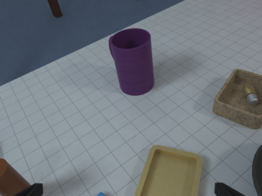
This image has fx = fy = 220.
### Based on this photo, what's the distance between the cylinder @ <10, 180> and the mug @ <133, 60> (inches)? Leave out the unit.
8.8

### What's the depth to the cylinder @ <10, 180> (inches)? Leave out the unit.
9.3

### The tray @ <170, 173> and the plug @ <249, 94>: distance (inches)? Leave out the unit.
7.0

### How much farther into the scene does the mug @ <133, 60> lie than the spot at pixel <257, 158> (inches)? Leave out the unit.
3.4

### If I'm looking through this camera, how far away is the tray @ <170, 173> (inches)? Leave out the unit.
11.3

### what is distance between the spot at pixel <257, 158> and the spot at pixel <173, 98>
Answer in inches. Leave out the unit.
6.3

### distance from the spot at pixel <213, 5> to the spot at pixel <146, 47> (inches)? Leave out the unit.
14.8

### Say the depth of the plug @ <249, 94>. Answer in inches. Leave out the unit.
13.5

